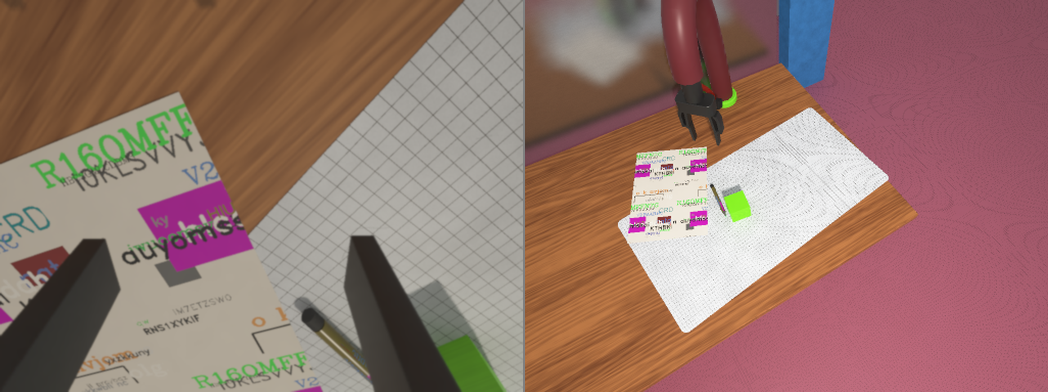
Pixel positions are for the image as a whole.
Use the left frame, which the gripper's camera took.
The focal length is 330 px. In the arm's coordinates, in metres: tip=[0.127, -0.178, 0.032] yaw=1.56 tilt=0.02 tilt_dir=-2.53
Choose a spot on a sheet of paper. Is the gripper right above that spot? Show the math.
Sheet of paper: at (161, 254)
Going straight down, the gripper lands at: (245, 159)
Offset right in the image ≈ -0.050 m
Offset up in the image ≈ -0.057 m
Image right, in the arm's axes = (cos(yaw), sin(yaw)) = (cos(1.56), sin(1.56)) = (0.011, 1.000)
Image up, in the arm's axes = (-sin(yaw), cos(yaw)) = (-1.000, 0.011)
Move = offset right × image right + offset up × image up = -0.050 × (0.011, 1.000) + (-0.057) × (-1.000, 0.011) = (0.056, -0.051) m
Target = tip + move = (0.127, -0.178) + (0.056, -0.051) = (0.183, -0.229) m
Length of the move = √(0.056² + (-0.051)²) = 0.076 m
Lined up (within 0.02 m)? 0.076 ≥ 0.02, so no
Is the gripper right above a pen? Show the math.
Pen: at (335, 341)
Going straight down, the gripper lands at: (245, 159)
Offset right in the image ≈ 0.051 m
Offset up in the image ≈ -0.117 m
Image right, in the arm's axes = (cos(yaw), sin(yaw)) = (cos(1.56), sin(1.56)) = (0.011, 1.000)
Image up, in the arm's axes = (-sin(yaw), cos(yaw)) = (-1.000, 0.011)
Move = offset right × image right + offset up × image up = 0.051 × (0.011, 1.000) + (-0.117) × (-1.000, 0.011) = (0.118, 0.050) m
Target = tip + move = (0.127, -0.178) + (0.118, 0.050) = (0.245, -0.128) m
Length of the move = √(0.118² + 0.050²) = 0.128 m
Lined up (within 0.02 m)? 0.128 ≥ 0.02, so no
